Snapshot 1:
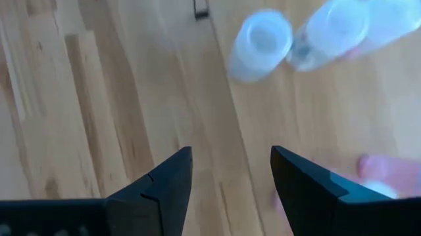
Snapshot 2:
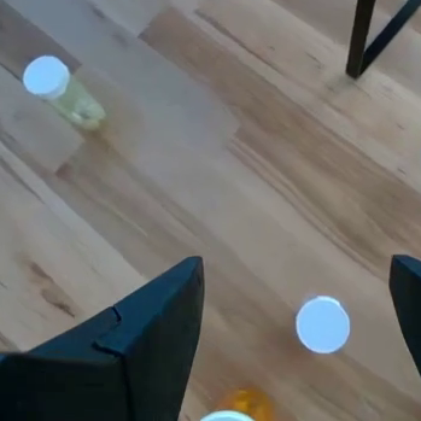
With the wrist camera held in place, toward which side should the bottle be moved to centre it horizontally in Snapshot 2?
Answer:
right
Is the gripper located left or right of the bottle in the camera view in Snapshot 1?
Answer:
left
